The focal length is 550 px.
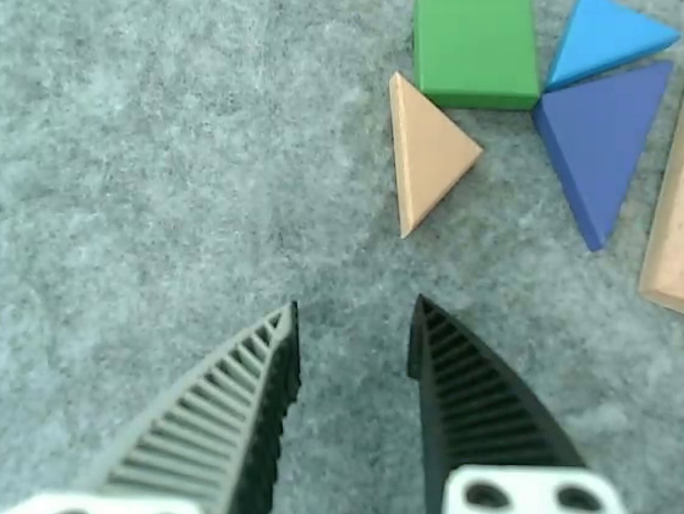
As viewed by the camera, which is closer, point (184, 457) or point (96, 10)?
point (184, 457)

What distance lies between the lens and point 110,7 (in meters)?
0.165

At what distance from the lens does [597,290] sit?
6.20 inches

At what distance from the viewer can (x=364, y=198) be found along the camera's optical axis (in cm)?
15.7

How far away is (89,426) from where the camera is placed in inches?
5.47

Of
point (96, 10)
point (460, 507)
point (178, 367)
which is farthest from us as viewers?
point (96, 10)

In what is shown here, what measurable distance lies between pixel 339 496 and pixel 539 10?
15.8 centimetres

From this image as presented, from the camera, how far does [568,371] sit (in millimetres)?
152

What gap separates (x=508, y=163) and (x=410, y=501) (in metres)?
0.098

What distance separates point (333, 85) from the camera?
16.5 cm

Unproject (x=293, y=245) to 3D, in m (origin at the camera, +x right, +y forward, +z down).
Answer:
(-0.014, 0.153, -0.003)

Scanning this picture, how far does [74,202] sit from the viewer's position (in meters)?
0.152

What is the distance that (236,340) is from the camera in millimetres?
115

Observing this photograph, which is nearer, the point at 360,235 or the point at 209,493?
the point at 209,493

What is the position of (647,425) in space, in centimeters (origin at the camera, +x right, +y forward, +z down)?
(8.4, 15.0, 4.6)

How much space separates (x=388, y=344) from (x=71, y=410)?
0.081 m

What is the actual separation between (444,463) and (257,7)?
0.142 m

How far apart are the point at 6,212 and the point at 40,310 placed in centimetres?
2.9

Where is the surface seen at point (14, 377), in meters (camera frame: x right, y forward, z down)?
(-0.081, 0.140, 0.030)

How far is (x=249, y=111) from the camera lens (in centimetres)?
16.1

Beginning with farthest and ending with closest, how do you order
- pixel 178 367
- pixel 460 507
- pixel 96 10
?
1. pixel 96 10
2. pixel 178 367
3. pixel 460 507

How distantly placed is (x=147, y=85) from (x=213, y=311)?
6.9cm

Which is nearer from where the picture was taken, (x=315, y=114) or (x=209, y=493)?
(x=209, y=493)
